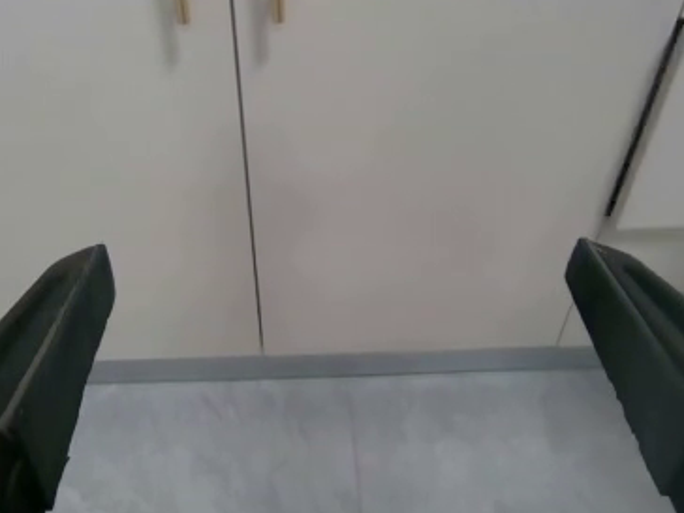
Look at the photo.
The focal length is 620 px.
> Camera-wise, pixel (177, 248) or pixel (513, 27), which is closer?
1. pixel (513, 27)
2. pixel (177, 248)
1
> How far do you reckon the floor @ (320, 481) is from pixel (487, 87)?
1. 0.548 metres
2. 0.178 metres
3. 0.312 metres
1
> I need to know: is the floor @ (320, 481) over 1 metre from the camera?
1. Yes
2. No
2
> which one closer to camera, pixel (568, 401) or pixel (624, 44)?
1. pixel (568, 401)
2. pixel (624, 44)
2
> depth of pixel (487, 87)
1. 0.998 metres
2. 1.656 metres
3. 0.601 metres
3
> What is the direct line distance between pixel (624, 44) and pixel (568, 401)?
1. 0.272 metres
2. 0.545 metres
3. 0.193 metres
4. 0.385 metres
2
